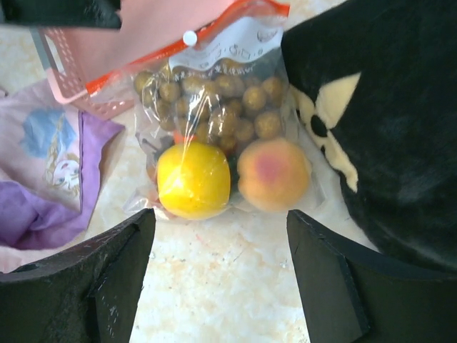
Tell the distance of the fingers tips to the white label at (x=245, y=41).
Approx. 19.2 cm.
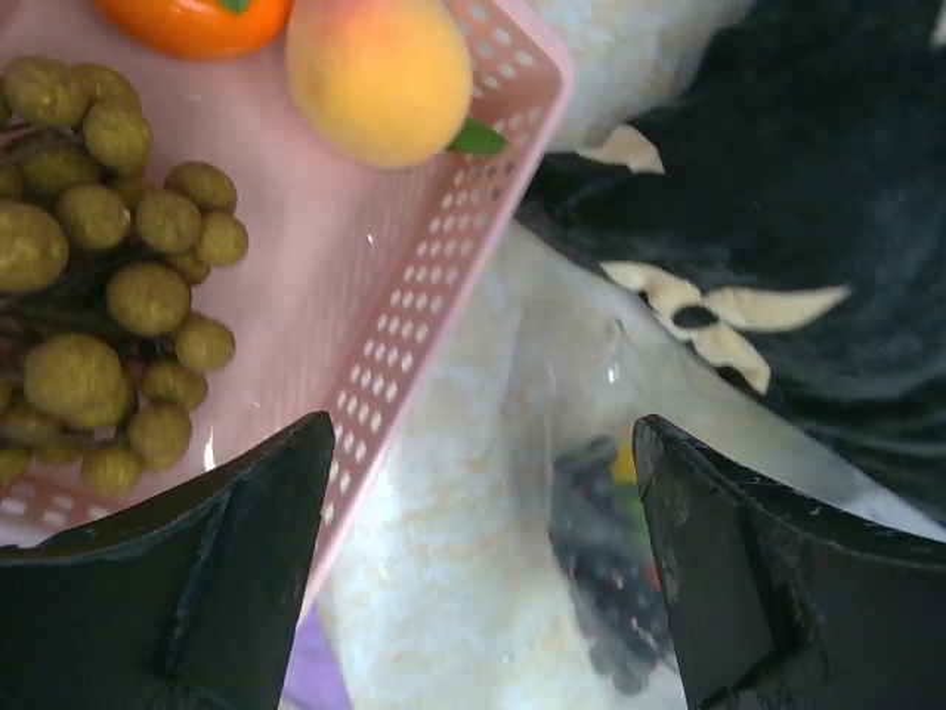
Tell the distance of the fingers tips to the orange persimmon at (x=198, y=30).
Approx. 19.2 cm.
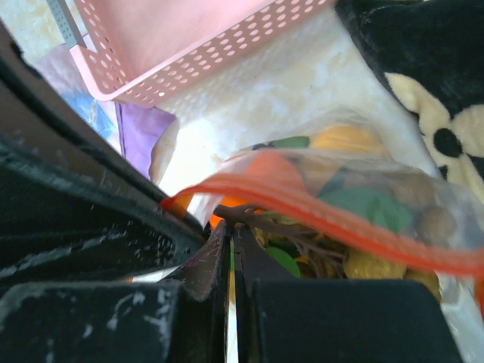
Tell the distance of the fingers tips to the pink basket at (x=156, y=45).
Approx. 29.0 cm.
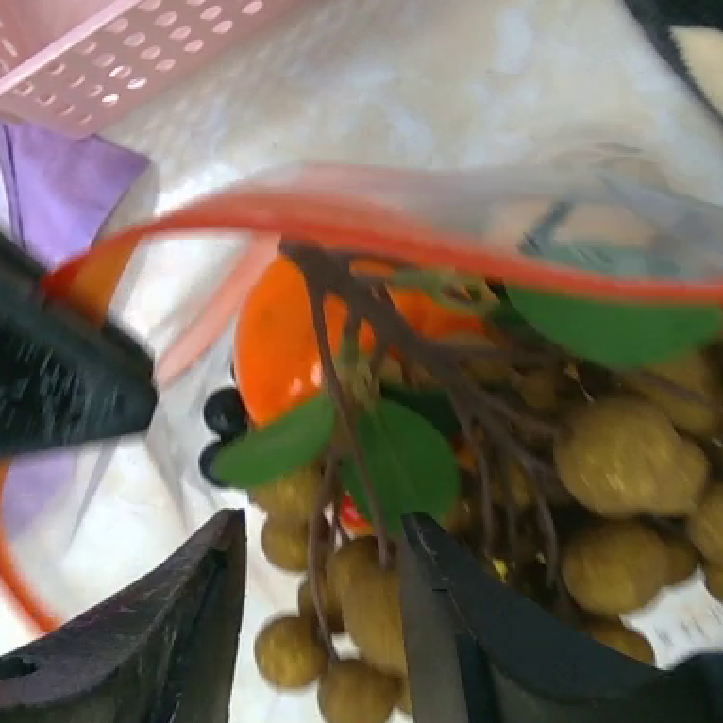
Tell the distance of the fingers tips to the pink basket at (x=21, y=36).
Approx. 31.1 cm.
